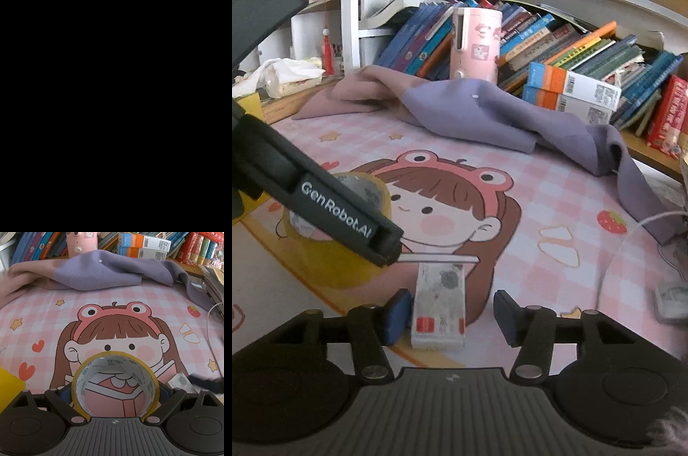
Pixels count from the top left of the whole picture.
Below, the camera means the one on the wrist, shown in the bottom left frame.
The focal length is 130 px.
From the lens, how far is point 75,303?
24.5 centimetres

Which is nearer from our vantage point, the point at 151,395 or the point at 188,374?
the point at 151,395

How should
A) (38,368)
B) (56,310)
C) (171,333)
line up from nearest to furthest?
(38,368), (171,333), (56,310)

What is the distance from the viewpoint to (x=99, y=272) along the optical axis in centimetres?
23.7

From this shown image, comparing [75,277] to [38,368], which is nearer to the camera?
[38,368]

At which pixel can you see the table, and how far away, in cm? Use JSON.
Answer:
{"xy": [34, 314], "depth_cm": 23.1}

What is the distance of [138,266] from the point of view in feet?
0.829

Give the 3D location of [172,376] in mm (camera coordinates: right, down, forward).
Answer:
(88, 46, 168)

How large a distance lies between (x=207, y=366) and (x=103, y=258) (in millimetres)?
299

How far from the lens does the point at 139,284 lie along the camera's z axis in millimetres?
287

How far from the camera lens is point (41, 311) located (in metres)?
0.235

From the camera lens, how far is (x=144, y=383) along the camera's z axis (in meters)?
0.135

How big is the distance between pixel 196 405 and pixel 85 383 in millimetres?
125

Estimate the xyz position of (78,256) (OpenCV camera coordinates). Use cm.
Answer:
(-7.4, -19.3, 22.6)

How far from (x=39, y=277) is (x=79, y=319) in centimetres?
18.0

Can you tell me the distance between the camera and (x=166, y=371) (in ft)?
0.564

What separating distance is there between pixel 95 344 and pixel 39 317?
0.443 feet

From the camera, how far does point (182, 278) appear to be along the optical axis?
0.263 m
